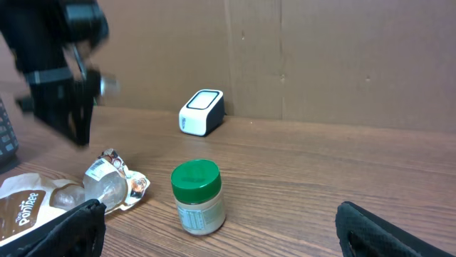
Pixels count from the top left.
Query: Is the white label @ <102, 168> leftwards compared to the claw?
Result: Yes.
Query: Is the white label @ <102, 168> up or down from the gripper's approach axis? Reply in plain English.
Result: To aim directly at the white label @ <102, 168>, the end effector must shift, in its own frame, down.
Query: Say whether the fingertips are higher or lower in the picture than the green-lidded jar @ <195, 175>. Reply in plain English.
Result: In the picture, the fingertips appear lower than the green-lidded jar @ <195, 175>.
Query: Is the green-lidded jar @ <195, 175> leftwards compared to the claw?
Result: Yes.
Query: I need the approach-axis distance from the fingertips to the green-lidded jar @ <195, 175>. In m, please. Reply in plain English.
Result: The approach depth from the fingertips to the green-lidded jar @ <195, 175> is about 0.179 meters.
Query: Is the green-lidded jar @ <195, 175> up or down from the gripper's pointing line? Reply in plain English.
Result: For pointing at the green-lidded jar @ <195, 175>, the required vertical shift in the gripper's frame is down.
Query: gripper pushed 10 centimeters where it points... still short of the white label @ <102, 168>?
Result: Yes.
